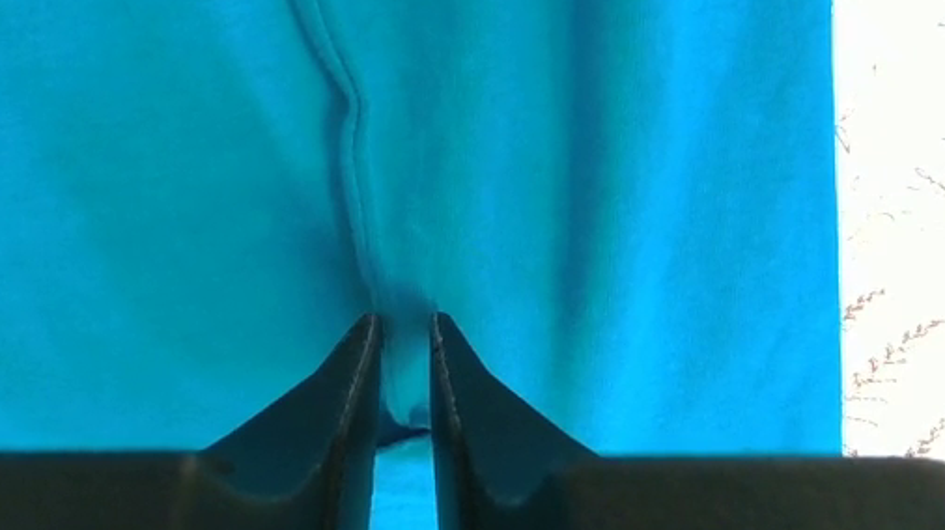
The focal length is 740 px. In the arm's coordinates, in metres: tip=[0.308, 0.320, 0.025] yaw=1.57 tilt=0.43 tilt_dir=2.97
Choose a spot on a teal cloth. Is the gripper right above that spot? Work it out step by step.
Teal cloth: at (198, 71)
Going straight down, the gripper lands at: (400, 311)
Offset right in the picture ≈ -0.036 m
Offset up in the picture ≈ 0.052 m
Picture right, in the arm's axes = (cos(yaw), sin(yaw)) = (cos(1.57), sin(1.57)) = (0.001, 1.000)
Picture up, in the arm's axes = (-sin(yaw), cos(yaw)) = (-1.000, 0.001)
Move = offset right × picture right + offset up × picture up = -0.036 × (0.001, 1.000) + 0.052 × (-1.000, 0.001) = (-0.052, -0.036) m
New position = tip + move = (0.308, 0.320) + (-0.052, -0.036) = (0.256, 0.284) m
Distance to move = √((-0.052)² + (-0.036)²) = 0.063 m
Lined up (within 0.02 m)? 0.063 ≥ 0.02, so no
